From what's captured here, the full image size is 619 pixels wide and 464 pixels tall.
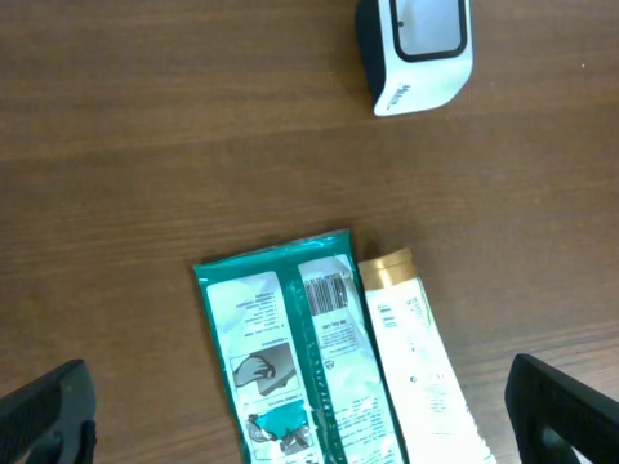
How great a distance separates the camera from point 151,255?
1.171 ft

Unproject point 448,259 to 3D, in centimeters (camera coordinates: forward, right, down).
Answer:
(41.8, 13.8, 2.8)

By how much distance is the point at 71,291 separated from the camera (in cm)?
33.9

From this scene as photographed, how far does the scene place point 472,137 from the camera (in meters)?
0.448

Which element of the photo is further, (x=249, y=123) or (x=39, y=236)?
(x=249, y=123)

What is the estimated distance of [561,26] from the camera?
500 mm

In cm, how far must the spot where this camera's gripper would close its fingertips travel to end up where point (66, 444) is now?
5.0

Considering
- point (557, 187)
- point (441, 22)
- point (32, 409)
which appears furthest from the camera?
point (557, 187)

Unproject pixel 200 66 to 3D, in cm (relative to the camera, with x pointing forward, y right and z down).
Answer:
(39.3, -10.3, -15.7)

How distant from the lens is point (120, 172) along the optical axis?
362 mm

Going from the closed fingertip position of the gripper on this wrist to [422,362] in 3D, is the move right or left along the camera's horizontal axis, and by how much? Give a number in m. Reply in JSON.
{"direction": "right", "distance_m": 0.097}

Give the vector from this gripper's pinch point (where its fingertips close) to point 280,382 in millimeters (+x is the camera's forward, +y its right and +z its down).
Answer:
(251, -22, 91)

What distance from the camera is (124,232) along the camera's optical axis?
0.355 meters

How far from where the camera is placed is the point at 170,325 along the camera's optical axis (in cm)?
35.1

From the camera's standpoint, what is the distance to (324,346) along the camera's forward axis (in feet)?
1.188

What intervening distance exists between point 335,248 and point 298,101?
14.9cm

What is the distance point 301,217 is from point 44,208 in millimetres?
219

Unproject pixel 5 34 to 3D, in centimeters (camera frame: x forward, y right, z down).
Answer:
(35.8, -26.5, -17.3)

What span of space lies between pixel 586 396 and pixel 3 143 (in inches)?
16.60

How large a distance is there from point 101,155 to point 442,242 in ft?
1.081

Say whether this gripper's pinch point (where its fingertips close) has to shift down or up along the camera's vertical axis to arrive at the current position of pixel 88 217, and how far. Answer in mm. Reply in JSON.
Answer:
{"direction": "up", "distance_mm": 46}

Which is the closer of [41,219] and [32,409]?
[32,409]

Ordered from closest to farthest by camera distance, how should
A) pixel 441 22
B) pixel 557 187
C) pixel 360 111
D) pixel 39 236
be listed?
pixel 39 236 → pixel 441 22 → pixel 360 111 → pixel 557 187

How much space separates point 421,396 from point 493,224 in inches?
7.60

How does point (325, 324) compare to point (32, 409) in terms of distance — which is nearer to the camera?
point (32, 409)

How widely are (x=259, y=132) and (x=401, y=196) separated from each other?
0.152 m

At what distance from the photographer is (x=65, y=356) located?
0.330 meters
